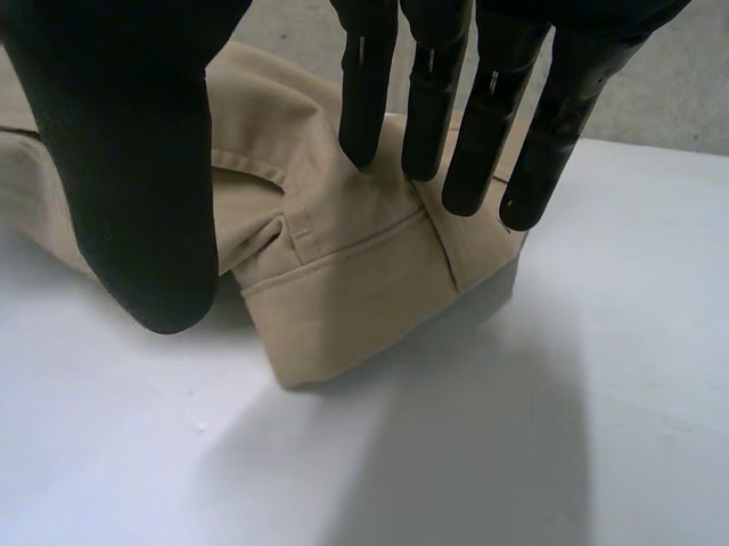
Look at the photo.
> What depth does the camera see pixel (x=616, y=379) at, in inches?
11.6 inches
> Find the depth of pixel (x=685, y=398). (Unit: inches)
11.1 inches
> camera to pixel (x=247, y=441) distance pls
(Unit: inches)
10.6 inches
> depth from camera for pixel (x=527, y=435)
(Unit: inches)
10.5 inches
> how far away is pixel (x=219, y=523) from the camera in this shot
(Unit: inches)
9.2 inches
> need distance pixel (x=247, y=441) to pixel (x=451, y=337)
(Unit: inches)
6.1 inches
